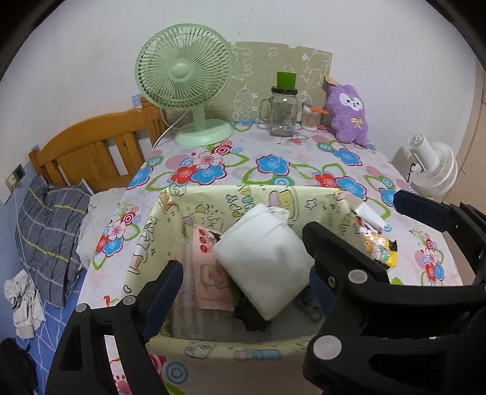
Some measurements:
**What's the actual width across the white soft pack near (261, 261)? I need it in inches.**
About 2.7 in.

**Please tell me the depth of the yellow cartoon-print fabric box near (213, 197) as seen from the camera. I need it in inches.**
About 7.5 in.

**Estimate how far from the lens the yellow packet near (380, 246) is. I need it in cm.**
About 21.7 cm.

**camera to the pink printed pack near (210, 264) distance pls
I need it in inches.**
About 6.8 in.

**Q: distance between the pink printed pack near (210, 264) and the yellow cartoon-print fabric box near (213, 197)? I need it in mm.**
About 68 mm.

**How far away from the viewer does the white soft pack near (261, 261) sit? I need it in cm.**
About 15.4 cm.

